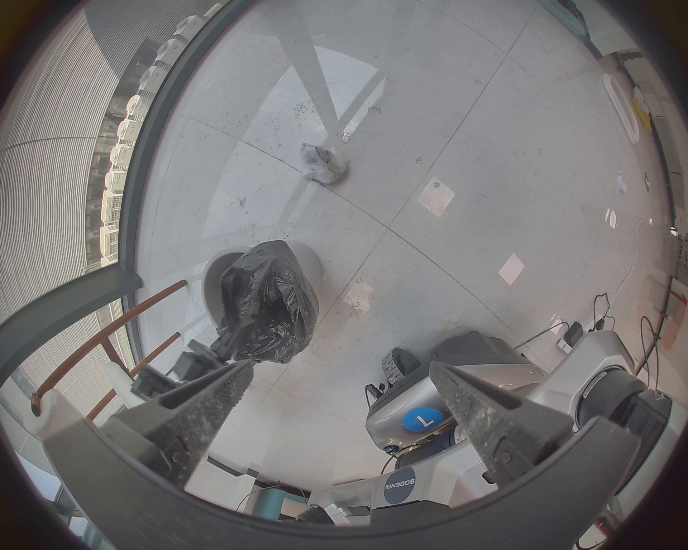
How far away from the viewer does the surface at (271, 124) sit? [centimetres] 39.7 centimetres.
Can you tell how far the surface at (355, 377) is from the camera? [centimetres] 64.5 centimetres.
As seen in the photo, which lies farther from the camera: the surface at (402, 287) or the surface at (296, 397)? The surface at (296, 397).
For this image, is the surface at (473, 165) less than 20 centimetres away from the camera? No.
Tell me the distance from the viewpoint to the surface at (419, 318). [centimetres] 54.2 centimetres.
